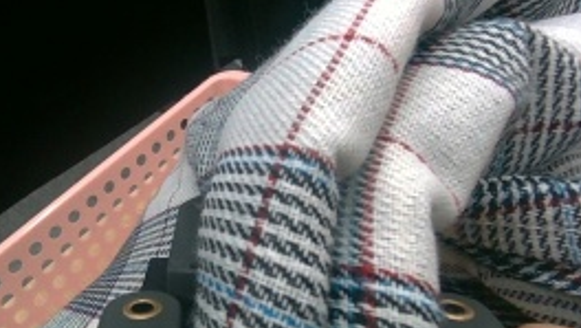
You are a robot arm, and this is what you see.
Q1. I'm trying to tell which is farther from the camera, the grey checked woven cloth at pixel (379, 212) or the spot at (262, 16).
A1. the spot at (262, 16)

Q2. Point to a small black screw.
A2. no small black screw visible

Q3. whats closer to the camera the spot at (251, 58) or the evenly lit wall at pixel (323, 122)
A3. not in view

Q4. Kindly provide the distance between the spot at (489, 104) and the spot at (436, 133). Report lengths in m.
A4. 0.010 meters

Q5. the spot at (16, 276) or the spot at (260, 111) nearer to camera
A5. the spot at (260, 111)

